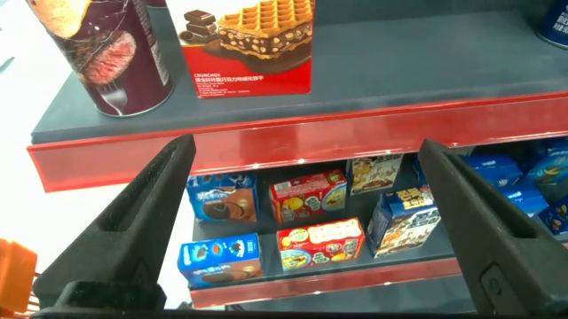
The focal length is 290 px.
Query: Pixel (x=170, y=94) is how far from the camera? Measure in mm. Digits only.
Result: 244
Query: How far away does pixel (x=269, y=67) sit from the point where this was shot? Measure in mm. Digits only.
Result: 220
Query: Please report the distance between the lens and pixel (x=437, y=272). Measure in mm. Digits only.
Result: 546
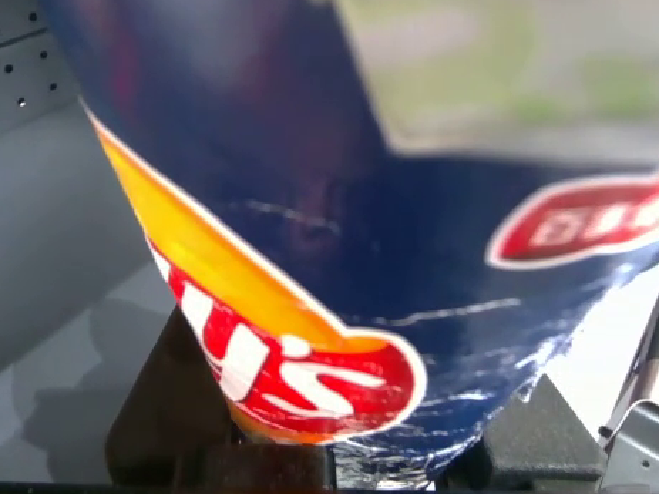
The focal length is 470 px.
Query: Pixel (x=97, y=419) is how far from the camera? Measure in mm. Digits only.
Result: 199
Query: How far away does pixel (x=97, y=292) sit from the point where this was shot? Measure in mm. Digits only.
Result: 236
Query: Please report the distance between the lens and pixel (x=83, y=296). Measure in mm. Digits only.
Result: 232
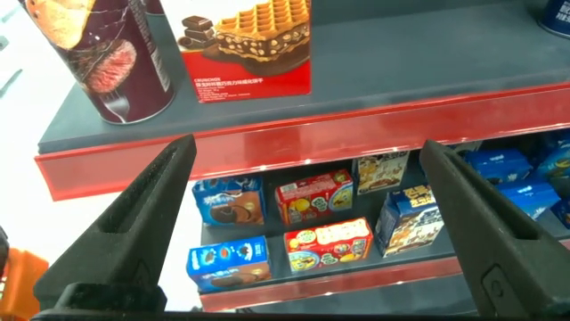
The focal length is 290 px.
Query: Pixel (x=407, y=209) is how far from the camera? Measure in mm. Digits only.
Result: 434
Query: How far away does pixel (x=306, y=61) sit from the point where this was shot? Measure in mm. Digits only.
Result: 219
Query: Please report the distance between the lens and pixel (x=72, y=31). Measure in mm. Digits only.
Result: 181
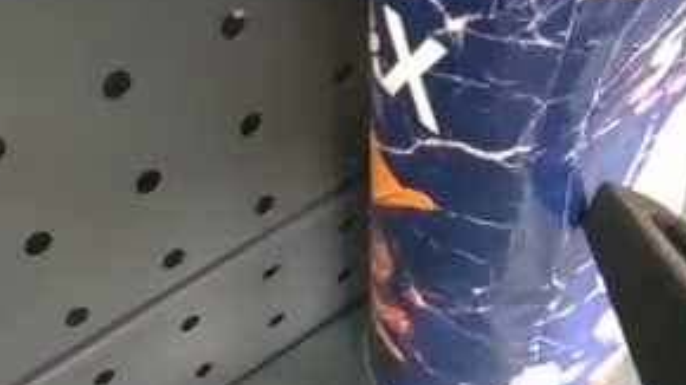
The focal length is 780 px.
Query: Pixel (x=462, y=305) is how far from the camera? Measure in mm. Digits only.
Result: 166
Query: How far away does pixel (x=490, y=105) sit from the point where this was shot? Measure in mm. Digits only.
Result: 131
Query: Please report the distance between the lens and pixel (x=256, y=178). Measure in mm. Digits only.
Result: 177
